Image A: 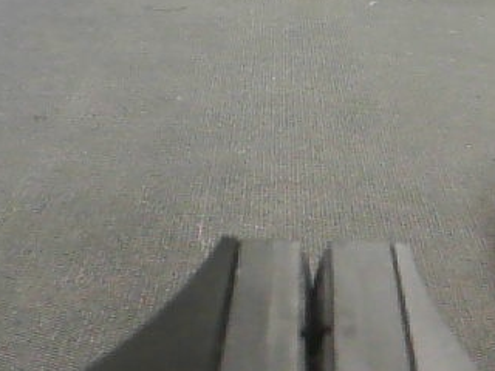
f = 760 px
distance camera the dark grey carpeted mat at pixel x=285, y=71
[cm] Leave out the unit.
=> 57.9
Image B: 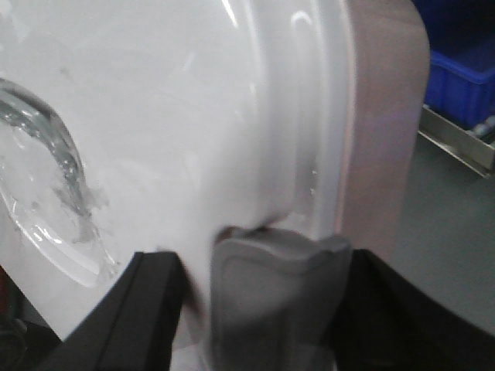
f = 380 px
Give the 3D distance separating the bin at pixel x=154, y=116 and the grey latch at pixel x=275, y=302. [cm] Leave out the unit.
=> 5.4
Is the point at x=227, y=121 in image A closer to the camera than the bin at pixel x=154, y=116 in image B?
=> Nope
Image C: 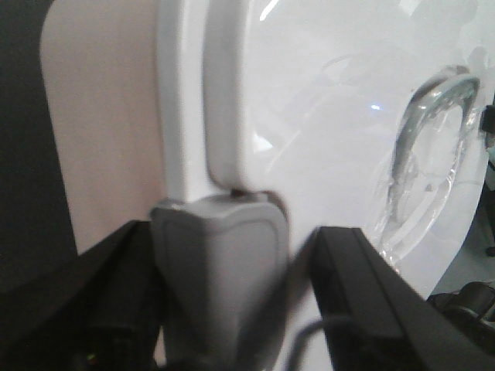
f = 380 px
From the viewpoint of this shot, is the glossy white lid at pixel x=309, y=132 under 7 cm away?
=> Nope
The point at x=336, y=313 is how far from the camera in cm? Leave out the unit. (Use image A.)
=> 9.3
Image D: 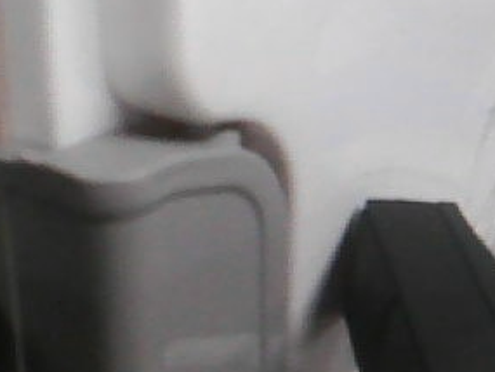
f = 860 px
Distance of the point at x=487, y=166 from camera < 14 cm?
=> Nope
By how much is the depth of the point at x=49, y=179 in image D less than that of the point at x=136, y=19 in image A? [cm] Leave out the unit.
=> 59.3
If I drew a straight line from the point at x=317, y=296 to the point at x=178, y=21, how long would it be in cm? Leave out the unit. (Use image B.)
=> 6.8
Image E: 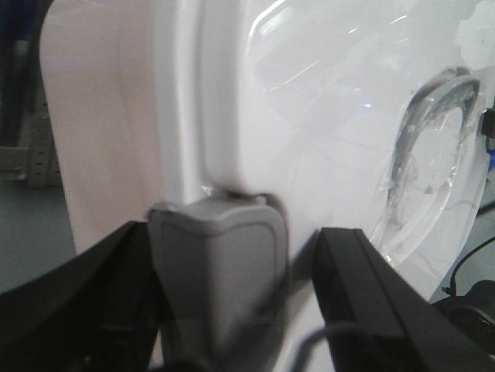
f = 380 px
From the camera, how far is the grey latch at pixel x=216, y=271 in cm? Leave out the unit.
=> 8.8
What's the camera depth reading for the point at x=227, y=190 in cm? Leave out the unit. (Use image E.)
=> 9.6
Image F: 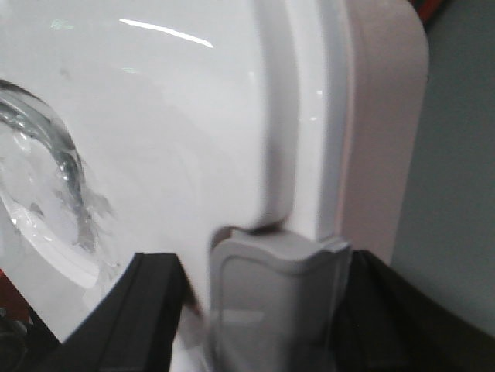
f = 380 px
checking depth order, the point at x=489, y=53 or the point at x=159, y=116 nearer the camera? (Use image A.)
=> point at x=159, y=116
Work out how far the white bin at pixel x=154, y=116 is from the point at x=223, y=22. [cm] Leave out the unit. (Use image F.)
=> 3.4
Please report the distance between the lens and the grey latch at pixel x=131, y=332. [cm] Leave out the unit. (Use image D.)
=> 9.0
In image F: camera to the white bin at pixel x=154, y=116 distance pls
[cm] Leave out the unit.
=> 10.2
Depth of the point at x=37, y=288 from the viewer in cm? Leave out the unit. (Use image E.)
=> 7.3
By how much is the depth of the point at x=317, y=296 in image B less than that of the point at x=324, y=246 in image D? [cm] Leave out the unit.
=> 3.1
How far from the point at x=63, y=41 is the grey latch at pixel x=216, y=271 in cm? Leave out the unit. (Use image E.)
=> 12.9
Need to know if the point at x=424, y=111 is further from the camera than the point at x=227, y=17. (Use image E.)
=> Yep
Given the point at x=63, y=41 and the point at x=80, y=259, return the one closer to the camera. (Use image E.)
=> point at x=80, y=259
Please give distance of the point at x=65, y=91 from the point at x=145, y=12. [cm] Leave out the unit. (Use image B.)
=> 5.0
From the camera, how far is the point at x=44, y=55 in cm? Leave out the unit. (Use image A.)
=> 59.1
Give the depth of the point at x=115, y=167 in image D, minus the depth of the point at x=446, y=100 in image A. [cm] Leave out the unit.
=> -45.7
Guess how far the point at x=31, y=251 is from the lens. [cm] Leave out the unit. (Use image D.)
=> 8.8
